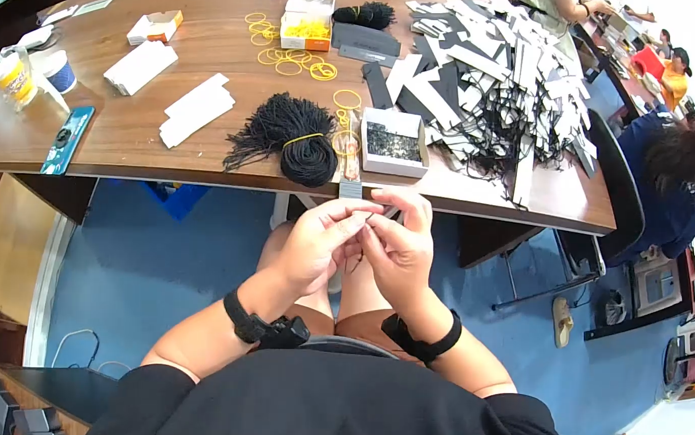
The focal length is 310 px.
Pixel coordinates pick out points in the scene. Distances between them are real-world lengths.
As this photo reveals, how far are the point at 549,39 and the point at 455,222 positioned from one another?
83.0 centimetres

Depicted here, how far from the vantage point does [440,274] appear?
1.266 m

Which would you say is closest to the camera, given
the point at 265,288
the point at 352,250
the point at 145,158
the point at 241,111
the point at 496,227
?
the point at 265,288

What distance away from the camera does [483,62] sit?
48.7 cm

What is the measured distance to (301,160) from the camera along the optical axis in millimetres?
415

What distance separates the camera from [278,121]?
43.8cm

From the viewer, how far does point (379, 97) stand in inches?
20.42

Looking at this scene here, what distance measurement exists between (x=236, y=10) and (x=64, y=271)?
123.8 cm

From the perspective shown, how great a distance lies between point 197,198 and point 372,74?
2.584 ft

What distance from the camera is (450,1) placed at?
68.2cm

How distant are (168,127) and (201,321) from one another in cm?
31.7

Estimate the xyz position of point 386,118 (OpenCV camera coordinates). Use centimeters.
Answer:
(6.8, -16.4, 50.2)

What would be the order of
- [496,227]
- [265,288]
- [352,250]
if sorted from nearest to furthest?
[265,288]
[352,250]
[496,227]

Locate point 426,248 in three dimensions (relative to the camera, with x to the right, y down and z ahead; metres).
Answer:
(0.084, 0.031, 0.321)

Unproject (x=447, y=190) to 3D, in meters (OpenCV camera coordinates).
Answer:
(0.160, -0.042, 0.479)

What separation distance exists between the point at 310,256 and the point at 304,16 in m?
0.559

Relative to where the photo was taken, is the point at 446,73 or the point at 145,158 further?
the point at 446,73

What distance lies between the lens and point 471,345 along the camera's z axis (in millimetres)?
358

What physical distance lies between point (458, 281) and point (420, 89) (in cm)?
95.2

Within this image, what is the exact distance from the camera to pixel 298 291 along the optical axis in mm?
324

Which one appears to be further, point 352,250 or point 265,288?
point 352,250

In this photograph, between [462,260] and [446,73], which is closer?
[446,73]

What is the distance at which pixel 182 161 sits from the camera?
42.2cm
